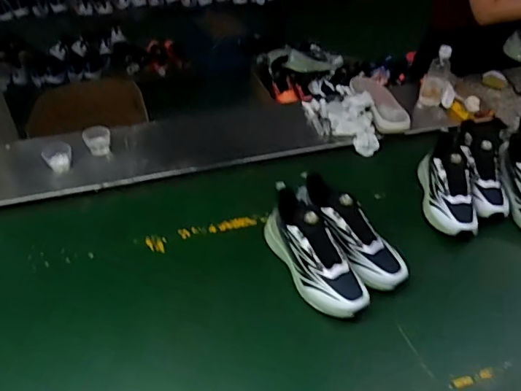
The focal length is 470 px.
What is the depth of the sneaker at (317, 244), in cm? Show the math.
Opposite edges: (275, 184), (358, 312)
Physical span across the view ≈ 29.4 cm
Span in the image = √((358 − 275)² + (312 − 184)²) = 153 px
Depth = focal length × physical span / span in the image = 470 × 29.4 / 153 = 90.3 cm
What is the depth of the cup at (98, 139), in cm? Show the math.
Opposite edges: (96, 125), (96, 156)
Physical span across the view ≈ 7.6 cm
Span in the image = 156 − 125 = 31 px
Depth = focal length × physical span / span in the image = 470 × 7.6 / 31 = 115.2 cm
